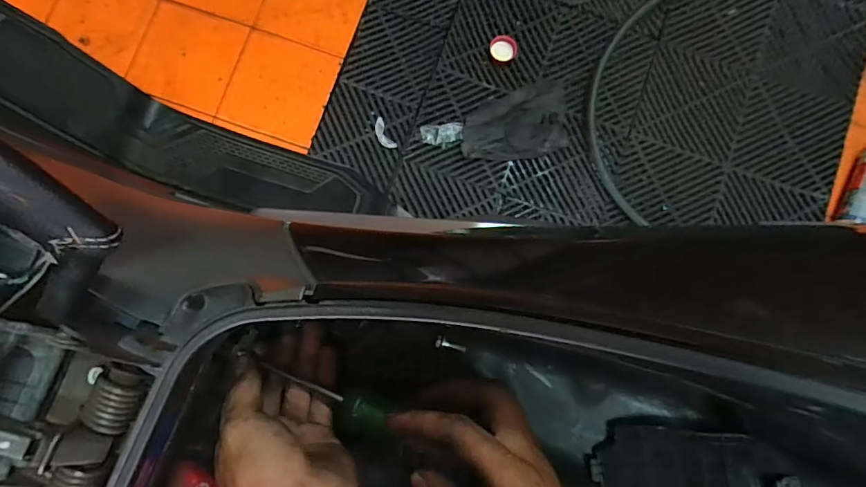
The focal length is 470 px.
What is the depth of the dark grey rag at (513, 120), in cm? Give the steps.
Edges: (461, 132), (566, 133)
Physical size ≈ 20.5 cm
Size in pixels = sqrt((566 - 461)^2 + (133 - 132)^2) = 105 px
Distance from the camera = focal length * physical size / size in pixels = 470 * 20.5 / 105 = 91.8 cm
